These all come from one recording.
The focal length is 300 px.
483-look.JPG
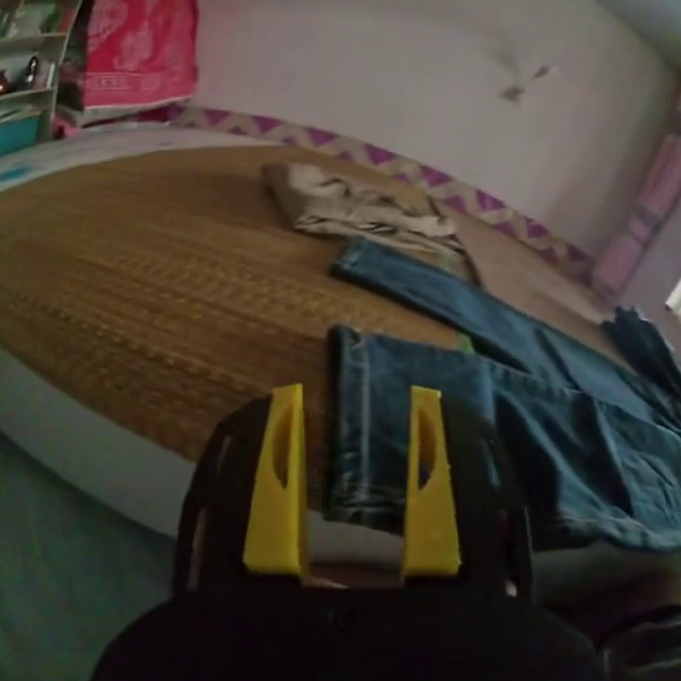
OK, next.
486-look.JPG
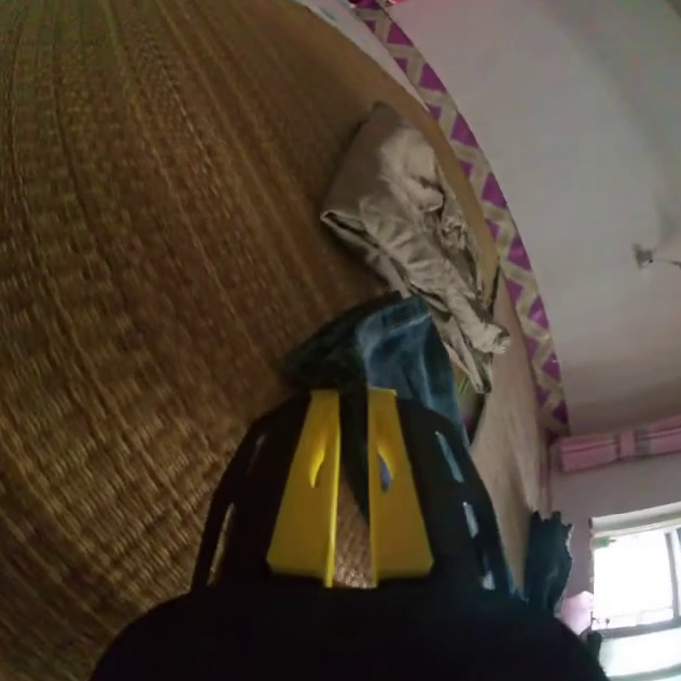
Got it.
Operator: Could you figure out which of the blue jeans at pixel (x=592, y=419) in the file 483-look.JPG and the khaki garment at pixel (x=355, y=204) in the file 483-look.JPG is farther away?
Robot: the khaki garment
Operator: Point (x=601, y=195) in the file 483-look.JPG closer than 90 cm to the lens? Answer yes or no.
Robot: no
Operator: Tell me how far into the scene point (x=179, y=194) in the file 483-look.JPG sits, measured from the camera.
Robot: 53.5 cm
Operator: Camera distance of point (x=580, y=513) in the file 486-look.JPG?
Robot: 152.9 cm
